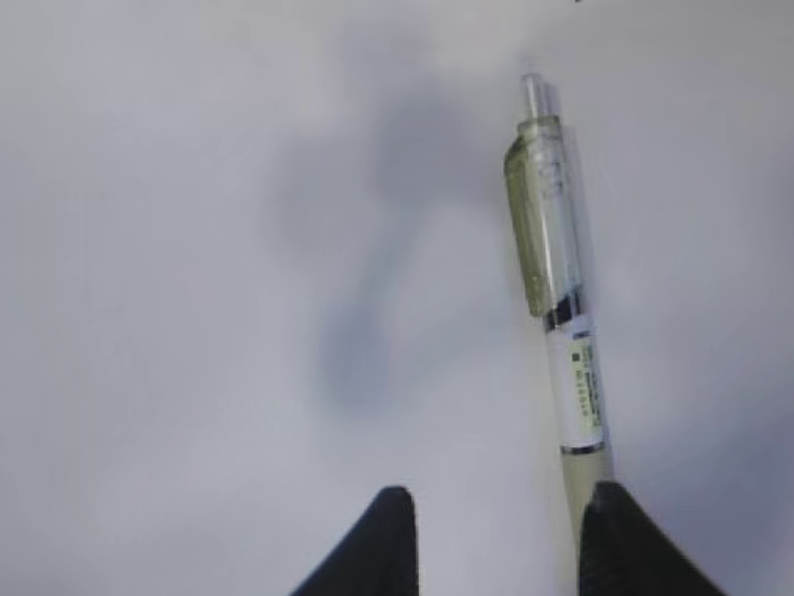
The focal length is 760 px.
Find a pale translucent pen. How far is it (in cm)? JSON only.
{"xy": [536, 172], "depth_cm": 19.7}
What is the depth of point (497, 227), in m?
0.204
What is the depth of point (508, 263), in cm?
20.5
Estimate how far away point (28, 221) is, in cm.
21.7
